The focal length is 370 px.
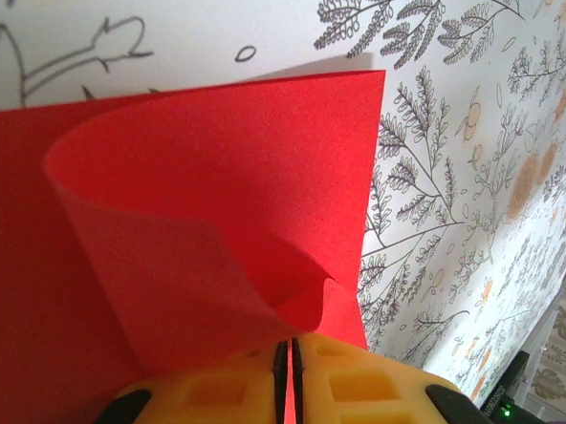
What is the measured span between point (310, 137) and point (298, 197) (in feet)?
0.042

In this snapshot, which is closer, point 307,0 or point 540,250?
point 307,0

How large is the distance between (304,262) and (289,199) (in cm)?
1.8

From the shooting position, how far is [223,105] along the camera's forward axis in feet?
0.198

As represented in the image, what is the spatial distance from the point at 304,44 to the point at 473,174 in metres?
0.112

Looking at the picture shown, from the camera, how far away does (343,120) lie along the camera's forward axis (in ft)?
0.267

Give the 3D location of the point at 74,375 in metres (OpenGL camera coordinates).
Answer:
(-0.033, -0.026, -0.058)

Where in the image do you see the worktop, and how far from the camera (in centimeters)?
(448,154), 12.9 centimeters

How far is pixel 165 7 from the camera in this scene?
0.166 ft

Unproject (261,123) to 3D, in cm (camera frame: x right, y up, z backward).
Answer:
(-0.4, 1.6, -6.7)

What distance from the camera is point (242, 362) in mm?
73

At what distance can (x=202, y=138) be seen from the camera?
0.196 feet

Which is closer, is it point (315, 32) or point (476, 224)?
point (315, 32)

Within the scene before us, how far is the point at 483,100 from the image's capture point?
0.135 metres

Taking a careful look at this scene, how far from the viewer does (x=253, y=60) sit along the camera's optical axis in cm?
6.3

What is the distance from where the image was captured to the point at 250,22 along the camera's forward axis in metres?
0.060

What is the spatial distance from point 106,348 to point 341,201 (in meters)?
0.058

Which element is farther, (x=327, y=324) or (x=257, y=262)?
(x=327, y=324)
